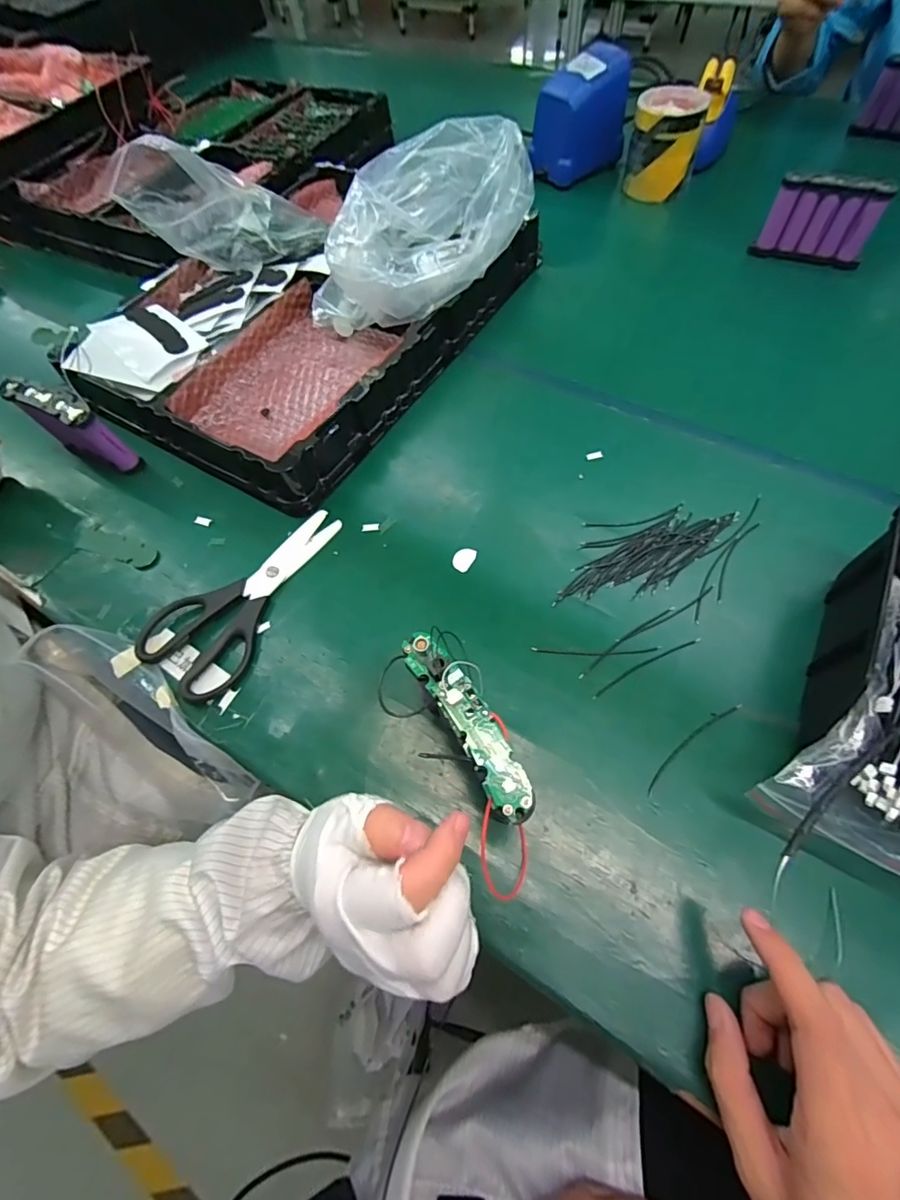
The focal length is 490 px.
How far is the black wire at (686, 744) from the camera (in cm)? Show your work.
Edges: (647, 794), (740, 705)
Real size across the view ≈ 9.0 cm
Apparent size = √((740 - 647)² + (794 - 705)²) = 129 px
Distance = focal length × real size / apparent size = 490 × 9.0 / 129 = 34.2 cm
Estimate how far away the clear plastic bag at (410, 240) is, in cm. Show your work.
Edges: (312, 309), (528, 154)
Real size across the view ≈ 27.3 cm
Apparent size = √((528 - 312)² + (309 - 154)²) = 266 px
Distance = focal length × real size / apparent size = 490 × 27.3 / 266 = 50.3 cm
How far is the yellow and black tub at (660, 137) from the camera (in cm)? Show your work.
Edges: (679, 84), (647, 204)
Real size across the view ≈ 16.6 cm
Apparent size = √((679 - 647)² + (204 - 84)²) = 124 px
Distance = focal length × real size / apparent size = 490 × 16.6 / 124 = 65.6 cm
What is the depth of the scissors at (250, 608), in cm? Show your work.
Edges: (338, 520), (182, 699)
Real size across the view ≈ 20.1 cm
Apparent size = √((338 - 182)² + (699 - 520)²) = 237 px
Distance = focal length × real size / apparent size = 490 × 20.1 / 237 = 41.6 cm
